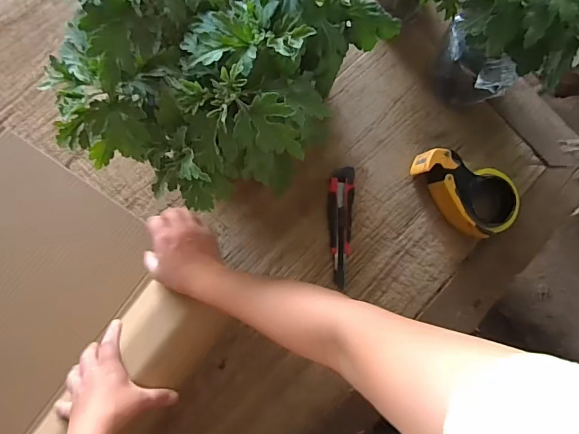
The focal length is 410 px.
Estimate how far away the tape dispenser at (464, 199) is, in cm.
67.4
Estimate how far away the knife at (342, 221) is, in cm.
66.0
